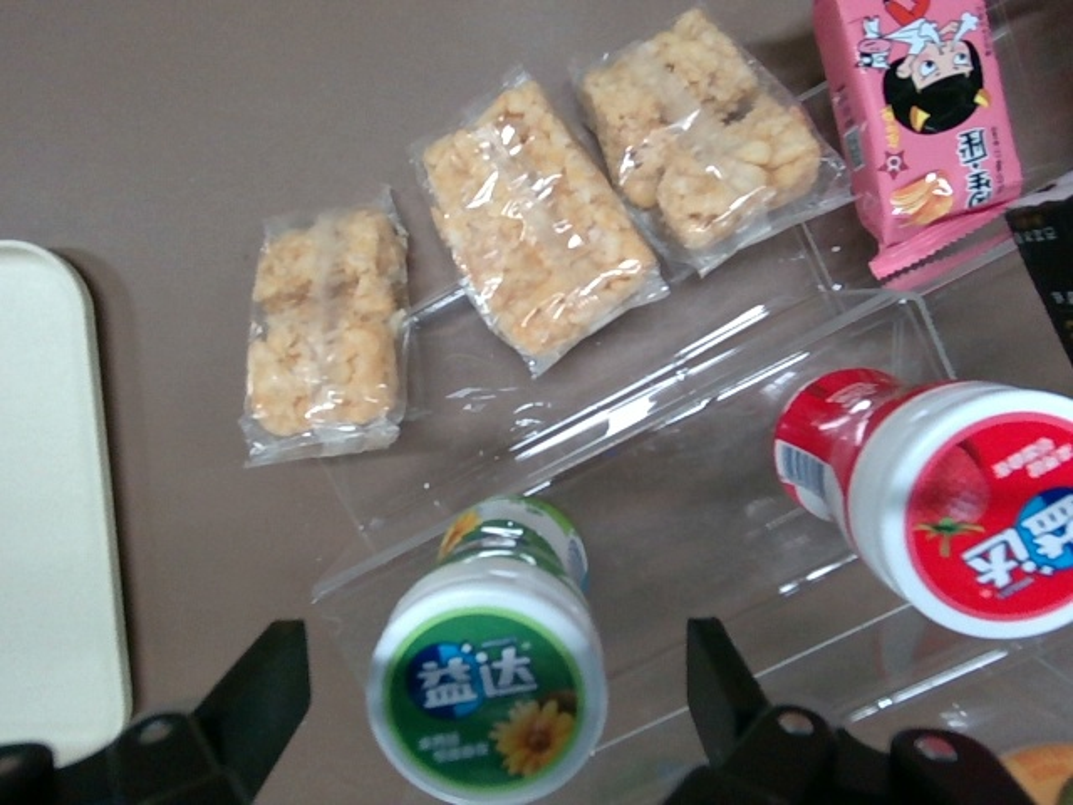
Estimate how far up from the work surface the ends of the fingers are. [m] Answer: 0.157m.
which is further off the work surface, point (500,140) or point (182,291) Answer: Point (500,140).
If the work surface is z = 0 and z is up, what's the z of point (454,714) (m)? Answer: 0.170m.
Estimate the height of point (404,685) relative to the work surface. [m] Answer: 0.171m.
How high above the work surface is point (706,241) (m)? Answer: 0.053m.
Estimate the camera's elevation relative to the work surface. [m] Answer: 0.305m.
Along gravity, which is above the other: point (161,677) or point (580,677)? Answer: Point (580,677).
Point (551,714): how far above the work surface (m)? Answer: 0.170m.
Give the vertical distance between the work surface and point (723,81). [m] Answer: 0.035m.
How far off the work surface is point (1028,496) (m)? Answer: 0.168m.
